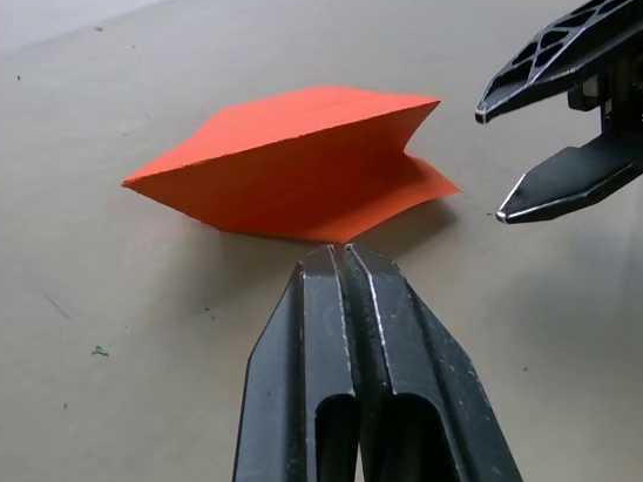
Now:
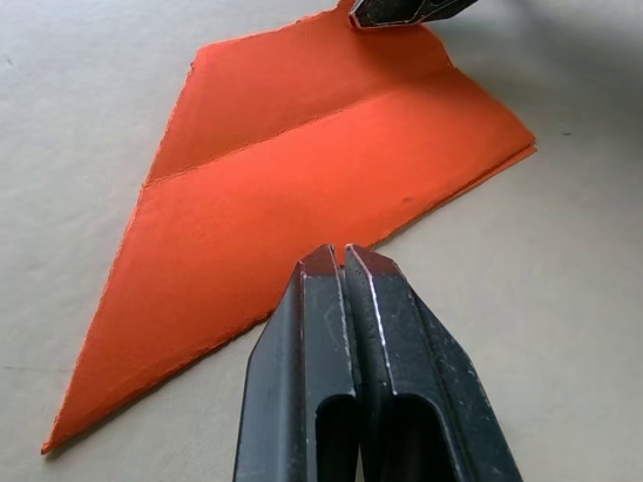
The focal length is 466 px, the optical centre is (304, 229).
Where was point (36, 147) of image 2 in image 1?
hidden
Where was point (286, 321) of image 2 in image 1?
on the gripper
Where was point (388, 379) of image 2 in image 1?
on the gripper
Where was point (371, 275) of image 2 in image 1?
on the gripper
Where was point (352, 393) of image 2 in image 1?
on the gripper
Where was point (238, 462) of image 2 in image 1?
on the gripper
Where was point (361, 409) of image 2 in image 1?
on the gripper
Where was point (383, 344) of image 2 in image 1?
on the gripper
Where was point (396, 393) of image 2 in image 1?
on the gripper
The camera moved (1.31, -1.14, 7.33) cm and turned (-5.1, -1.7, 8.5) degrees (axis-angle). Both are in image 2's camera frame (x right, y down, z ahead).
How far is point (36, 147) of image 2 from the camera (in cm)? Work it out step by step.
In image 1: hidden, so can't triangulate
Estimated depth ~ 12.1 cm
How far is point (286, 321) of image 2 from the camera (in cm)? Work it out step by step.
In image 1: it moves with the camera, so can't triangulate
Estimated depth ~ 7.1 cm
